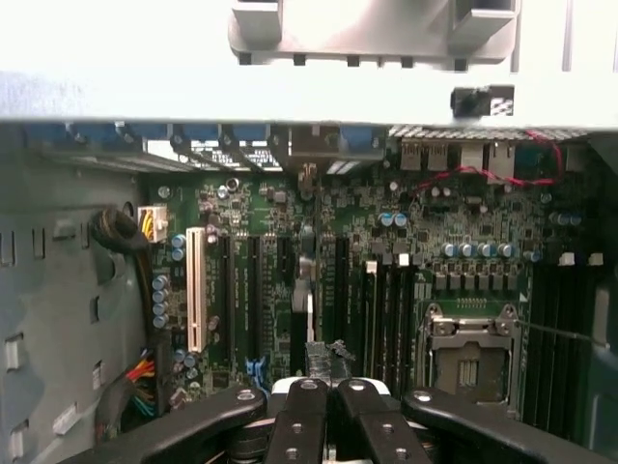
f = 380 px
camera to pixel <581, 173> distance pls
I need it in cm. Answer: Approximately 26.7 centimetres.
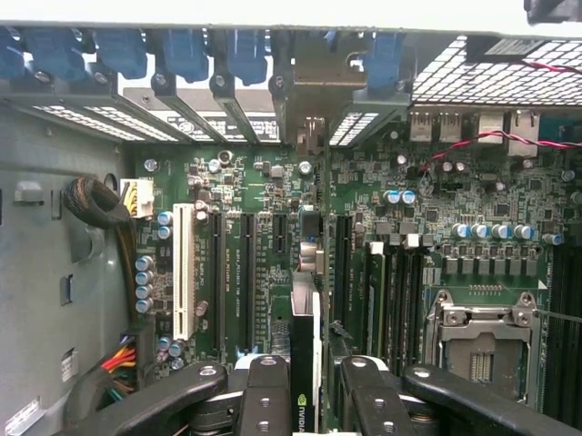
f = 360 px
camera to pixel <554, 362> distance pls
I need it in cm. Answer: Approximately 23.8 centimetres.
